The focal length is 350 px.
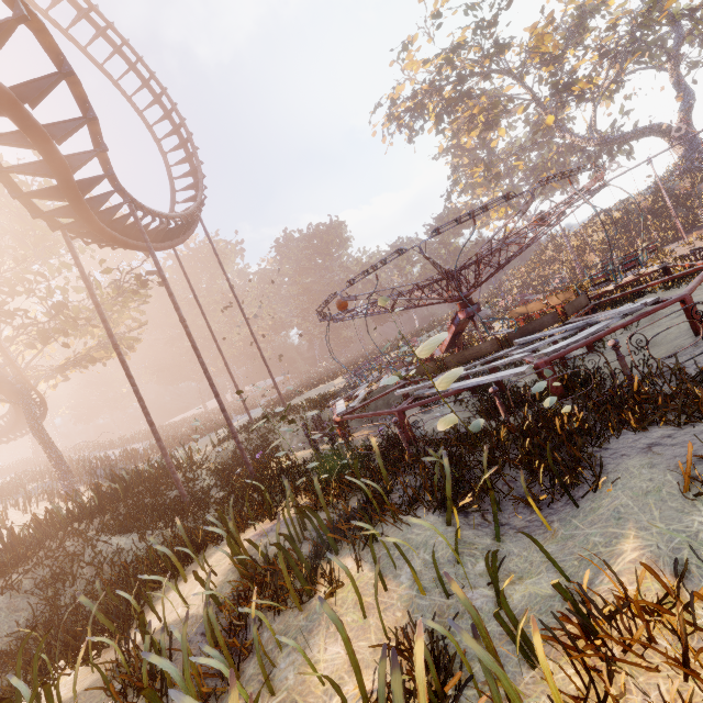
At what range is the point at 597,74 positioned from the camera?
34.7 m

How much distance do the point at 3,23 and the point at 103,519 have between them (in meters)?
10.6

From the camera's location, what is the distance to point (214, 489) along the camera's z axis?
40.6 ft

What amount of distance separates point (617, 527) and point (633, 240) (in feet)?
113

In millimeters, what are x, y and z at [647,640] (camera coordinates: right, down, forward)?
(1923, 1880, 2283)

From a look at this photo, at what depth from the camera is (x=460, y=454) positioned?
5.78 meters

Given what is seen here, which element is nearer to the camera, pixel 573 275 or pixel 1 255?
pixel 1 255

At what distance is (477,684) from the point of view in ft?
8.39

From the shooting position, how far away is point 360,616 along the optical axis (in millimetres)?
3758

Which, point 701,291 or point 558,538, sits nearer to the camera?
point 558,538

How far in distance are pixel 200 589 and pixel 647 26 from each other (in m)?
42.8

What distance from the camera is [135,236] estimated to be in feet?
42.2

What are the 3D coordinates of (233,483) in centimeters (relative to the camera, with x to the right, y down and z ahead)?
(-414, 464, 1231)

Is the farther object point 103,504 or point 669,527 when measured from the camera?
point 103,504

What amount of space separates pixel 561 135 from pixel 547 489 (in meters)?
42.2

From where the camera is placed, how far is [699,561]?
8.62 feet

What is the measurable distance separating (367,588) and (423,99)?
41.6m

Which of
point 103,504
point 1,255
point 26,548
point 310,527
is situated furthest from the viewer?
point 1,255

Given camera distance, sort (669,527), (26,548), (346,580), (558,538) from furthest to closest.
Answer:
(26,548)
(346,580)
(558,538)
(669,527)

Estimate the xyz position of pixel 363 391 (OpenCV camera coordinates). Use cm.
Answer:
(44, 153, 1341)

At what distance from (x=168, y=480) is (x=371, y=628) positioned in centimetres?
1081

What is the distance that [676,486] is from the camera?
3.52 meters

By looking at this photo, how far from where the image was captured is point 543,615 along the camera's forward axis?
293 cm
